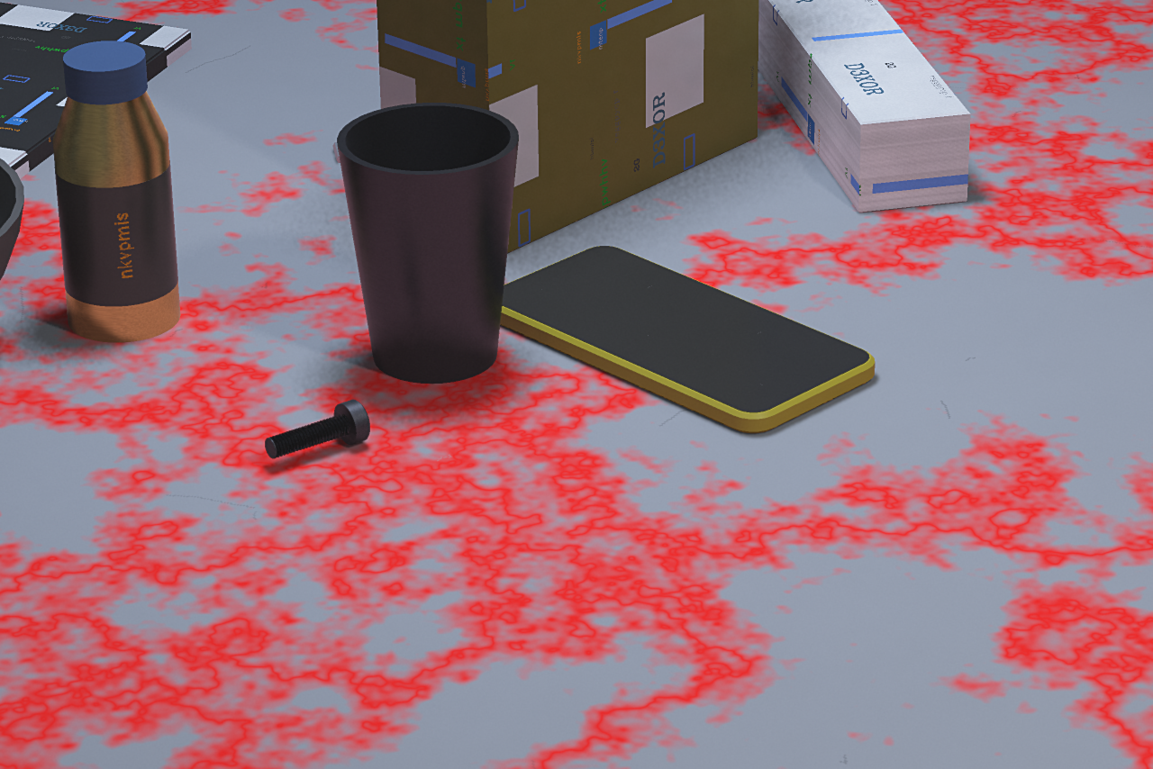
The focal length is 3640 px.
Relative to the camera, the bolt at [335, 427] sits at a depth of 1.28 m.
The camera depth at the box at [867, 102] is 1.46 m.
The phone at [683, 339] sits 1.34 m from the camera.
Point [823, 352] appears at a camera distance of 1.33 m.
The cup at [431, 233] lies at roughly 1.29 m from the camera.
Looking through the camera, point [386, 223] is about 1.29 m away.
Taking point [452, 324] as the reference, point [223, 135] is farther away by 0.22 m.
Point [369, 37] sits 1.63 m from the camera.
